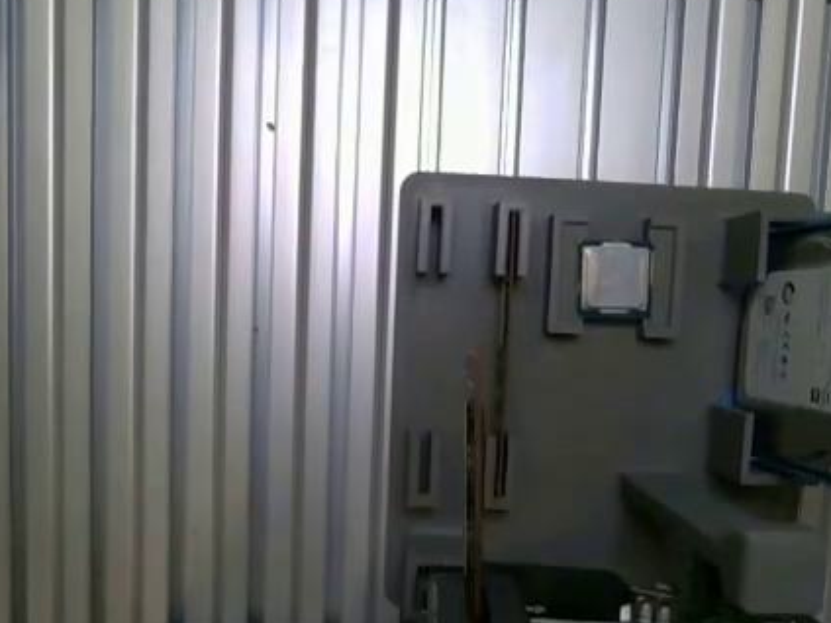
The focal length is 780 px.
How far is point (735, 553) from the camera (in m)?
0.259
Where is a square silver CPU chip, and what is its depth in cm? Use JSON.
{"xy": [614, 269], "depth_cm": 36.5}
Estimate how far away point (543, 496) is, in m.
0.386
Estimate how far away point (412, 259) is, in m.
0.372
